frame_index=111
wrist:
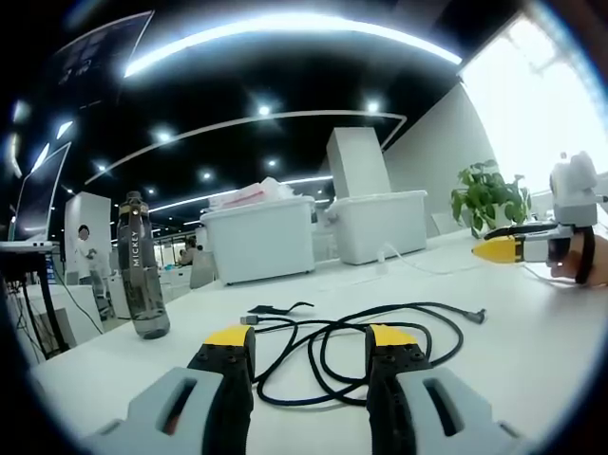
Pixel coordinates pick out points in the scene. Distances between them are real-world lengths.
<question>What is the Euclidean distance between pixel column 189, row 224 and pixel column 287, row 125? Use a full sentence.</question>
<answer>From pixel column 189, row 224 to pixel column 287, row 125 it is 14.3 feet.</answer>
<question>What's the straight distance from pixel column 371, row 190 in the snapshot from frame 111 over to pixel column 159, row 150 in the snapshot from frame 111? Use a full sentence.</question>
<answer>Pixel column 371, row 190 in the snapshot from frame 111 and pixel column 159, row 150 in the snapshot from frame 111 sit about 12.6 feet from each other.</answer>
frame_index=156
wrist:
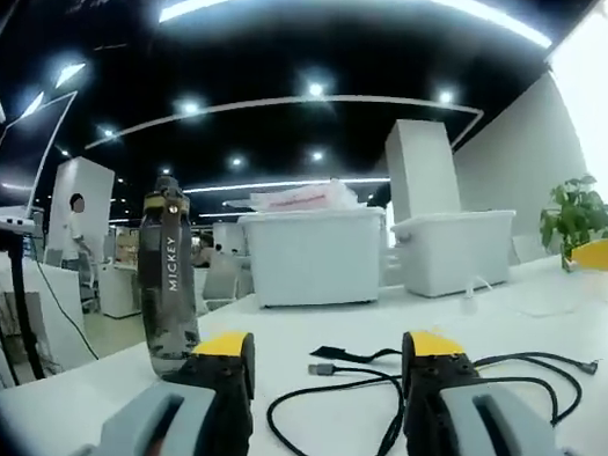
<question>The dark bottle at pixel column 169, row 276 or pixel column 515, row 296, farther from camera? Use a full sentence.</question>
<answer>Checking the dark bottle at pixel column 169, row 276 against pixel column 515, row 296, the farther from the camera turns out to be pixel column 515, row 296.</answer>
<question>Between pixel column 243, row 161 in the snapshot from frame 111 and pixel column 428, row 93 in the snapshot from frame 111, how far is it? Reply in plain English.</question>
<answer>Straight-line distance, pixel column 428, row 93 in the snapshot from frame 111 to pixel column 243, row 161 in the snapshot from frame 111: 12.6 feet.</answer>
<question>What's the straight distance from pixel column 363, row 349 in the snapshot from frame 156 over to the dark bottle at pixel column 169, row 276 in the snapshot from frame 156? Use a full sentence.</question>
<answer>Pixel column 363, row 349 in the snapshot from frame 156 and the dark bottle at pixel column 169, row 276 in the snapshot from frame 156 are 1.0 feet apart.</answer>
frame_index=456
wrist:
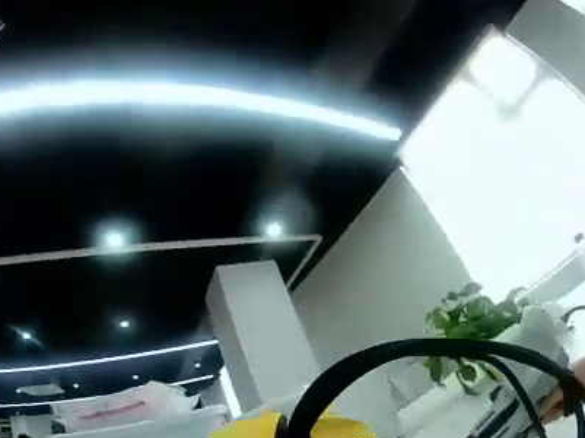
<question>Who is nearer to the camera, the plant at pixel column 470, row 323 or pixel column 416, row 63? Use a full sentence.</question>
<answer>Between the plant at pixel column 470, row 323 and pixel column 416, row 63, the one that comes first in depth is the plant at pixel column 470, row 323.</answer>
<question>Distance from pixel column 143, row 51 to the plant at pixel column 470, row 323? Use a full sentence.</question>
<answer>The distance separating the plant at pixel column 470, row 323 and pixel column 143, row 51 is roughly 7.5 feet.</answer>
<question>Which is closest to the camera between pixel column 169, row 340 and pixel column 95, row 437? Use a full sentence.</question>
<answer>In this photo, of pixel column 169, row 340 and pixel column 95, row 437, the one closer to the camera is pixel column 95, row 437.</answer>
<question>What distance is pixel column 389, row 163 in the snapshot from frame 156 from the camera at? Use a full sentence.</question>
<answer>Relative to the camera, pixel column 389, row 163 in the snapshot from frame 156 sits at a depth of 11.2 feet.</answer>
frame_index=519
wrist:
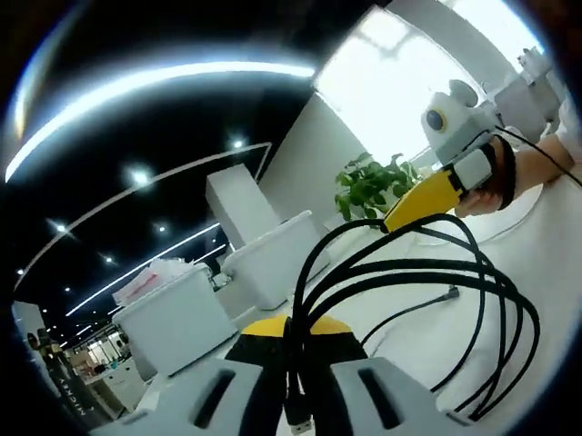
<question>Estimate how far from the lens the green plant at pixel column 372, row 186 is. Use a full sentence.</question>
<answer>The distance from the camera to the green plant at pixel column 372, row 186 is 2.5 feet.</answer>
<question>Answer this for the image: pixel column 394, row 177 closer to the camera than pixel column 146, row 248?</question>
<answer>Yes.</answer>
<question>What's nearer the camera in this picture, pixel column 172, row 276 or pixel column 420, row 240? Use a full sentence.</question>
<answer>Measured from the camera, the closer of pixel column 172, row 276 and pixel column 420, row 240 is pixel column 420, row 240.</answer>
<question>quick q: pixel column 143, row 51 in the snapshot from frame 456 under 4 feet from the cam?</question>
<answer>No.</answer>
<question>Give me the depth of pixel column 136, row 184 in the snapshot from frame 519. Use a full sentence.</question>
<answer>In camera coordinates, pixel column 136, row 184 in the snapshot from frame 519 has a depth of 6.4 feet.</answer>
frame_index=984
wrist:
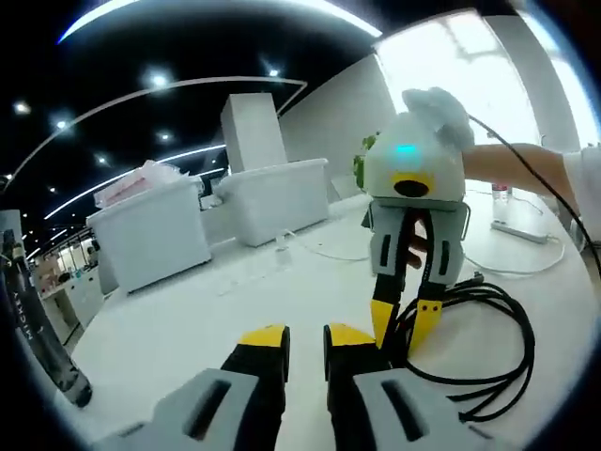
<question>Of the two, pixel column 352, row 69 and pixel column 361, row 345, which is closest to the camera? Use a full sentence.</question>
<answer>Comparing how far pixel column 352, row 69 and pixel column 361, row 345 are from the camera, the nearer is pixel column 361, row 345.</answer>
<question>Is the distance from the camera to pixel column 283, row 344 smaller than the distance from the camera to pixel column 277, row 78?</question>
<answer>Yes.</answer>
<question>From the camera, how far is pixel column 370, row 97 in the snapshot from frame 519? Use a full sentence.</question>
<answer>Pixel column 370, row 97 in the snapshot from frame 519 lies at roughly 6.6 feet from the camera.</answer>
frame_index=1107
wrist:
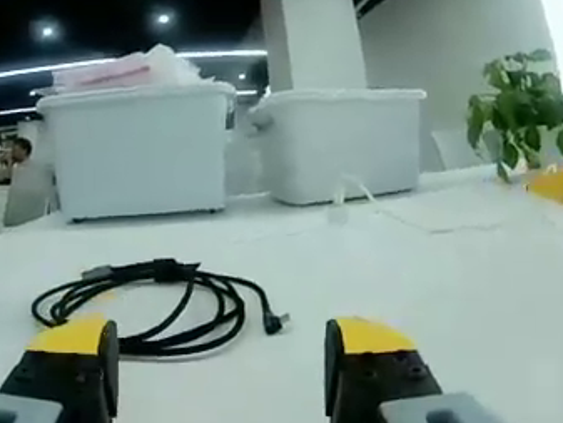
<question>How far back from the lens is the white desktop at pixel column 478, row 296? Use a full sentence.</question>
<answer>The z-distance from the camera to the white desktop at pixel column 478, row 296 is 0.8 feet.</answer>
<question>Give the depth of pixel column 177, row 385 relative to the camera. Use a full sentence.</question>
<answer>The image puts pixel column 177, row 385 at a depth of 0.5 feet.</answer>
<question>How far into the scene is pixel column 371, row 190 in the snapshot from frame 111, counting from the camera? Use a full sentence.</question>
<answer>Judging by eye, pixel column 371, row 190 in the snapshot from frame 111 is 9.7 feet from the camera.</answer>
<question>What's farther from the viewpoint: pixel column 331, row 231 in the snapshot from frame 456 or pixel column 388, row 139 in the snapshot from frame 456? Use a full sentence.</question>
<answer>Of pixel column 331, row 231 in the snapshot from frame 456 and pixel column 388, row 139 in the snapshot from frame 456, the more distant from the viewpoint is pixel column 331, row 231 in the snapshot from frame 456.</answer>
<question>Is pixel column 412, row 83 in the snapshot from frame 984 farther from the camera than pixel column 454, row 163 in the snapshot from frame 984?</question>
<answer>Yes.</answer>
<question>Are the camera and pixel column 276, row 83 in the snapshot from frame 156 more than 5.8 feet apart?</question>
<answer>Yes.</answer>
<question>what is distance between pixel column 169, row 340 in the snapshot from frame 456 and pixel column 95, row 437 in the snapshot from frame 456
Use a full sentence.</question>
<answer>A straight line from pixel column 169, row 340 in the snapshot from frame 456 to pixel column 95, row 437 in the snapshot from frame 456 would be 15.0 feet long.</answer>
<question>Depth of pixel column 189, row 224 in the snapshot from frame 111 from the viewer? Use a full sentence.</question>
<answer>The distance between the lens and pixel column 189, row 224 in the snapshot from frame 111 is 17.8 feet.</answer>
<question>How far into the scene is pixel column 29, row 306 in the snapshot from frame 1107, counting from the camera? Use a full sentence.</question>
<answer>The camera's distance to pixel column 29, row 306 in the snapshot from frame 1107 comes out to 0.8 feet.</answer>
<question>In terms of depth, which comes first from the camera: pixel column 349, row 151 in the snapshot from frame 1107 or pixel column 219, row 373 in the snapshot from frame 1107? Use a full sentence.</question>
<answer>Between pixel column 349, row 151 in the snapshot from frame 1107 and pixel column 219, row 373 in the snapshot from frame 1107, the one that comes first in depth is pixel column 219, row 373 in the snapshot from frame 1107.</answer>
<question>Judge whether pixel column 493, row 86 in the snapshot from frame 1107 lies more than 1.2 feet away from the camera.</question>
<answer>Yes.</answer>
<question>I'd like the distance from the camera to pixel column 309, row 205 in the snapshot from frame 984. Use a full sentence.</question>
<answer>The range from the camera to pixel column 309, row 205 in the snapshot from frame 984 is 2.4 feet.</answer>
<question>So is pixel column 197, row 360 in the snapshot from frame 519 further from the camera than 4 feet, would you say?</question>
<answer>No.</answer>
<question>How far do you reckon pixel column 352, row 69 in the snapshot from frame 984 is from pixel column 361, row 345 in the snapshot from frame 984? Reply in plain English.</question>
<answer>Straight-line distance, pixel column 352, row 69 in the snapshot from frame 984 to pixel column 361, row 345 in the snapshot from frame 984: 11.1 feet.</answer>
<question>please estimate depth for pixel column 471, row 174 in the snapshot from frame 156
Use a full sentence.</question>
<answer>The estimated depth of pixel column 471, row 174 in the snapshot from frame 156 from the camera is 11.1 feet.</answer>
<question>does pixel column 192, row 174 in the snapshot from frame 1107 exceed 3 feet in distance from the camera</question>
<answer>No.</answer>
